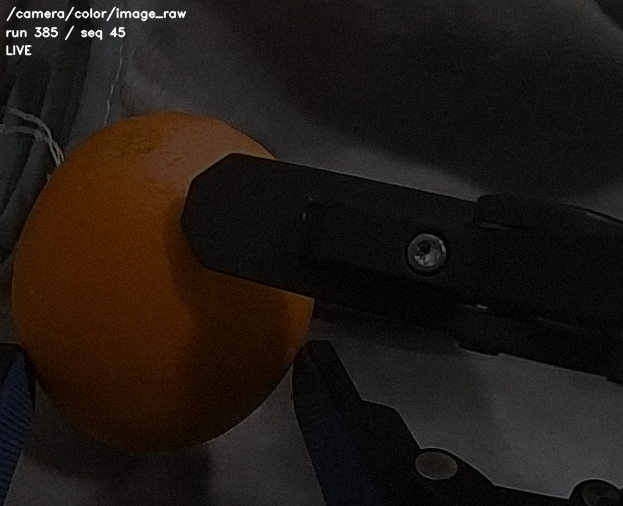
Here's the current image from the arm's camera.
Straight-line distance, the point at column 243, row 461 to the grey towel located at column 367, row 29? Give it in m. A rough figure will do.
The distance is about 0.14 m.
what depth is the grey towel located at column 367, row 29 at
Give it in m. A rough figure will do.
Somewhere near 0.18 m.
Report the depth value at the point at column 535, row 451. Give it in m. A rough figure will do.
It's roughly 0.22 m from the lens.
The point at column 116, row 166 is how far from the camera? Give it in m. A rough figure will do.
It's 0.10 m away.
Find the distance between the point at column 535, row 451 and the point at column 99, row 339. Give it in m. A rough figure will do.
~0.19 m
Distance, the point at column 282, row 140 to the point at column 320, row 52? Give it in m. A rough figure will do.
About 0.03 m.
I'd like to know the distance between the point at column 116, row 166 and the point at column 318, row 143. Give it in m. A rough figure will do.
Somewhere around 0.10 m.
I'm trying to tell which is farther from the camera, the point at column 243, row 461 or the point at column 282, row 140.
The farther one is the point at column 282, row 140.
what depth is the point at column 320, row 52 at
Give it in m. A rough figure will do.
I'd estimate 0.18 m.
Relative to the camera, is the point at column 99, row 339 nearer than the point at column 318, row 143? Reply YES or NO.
YES.
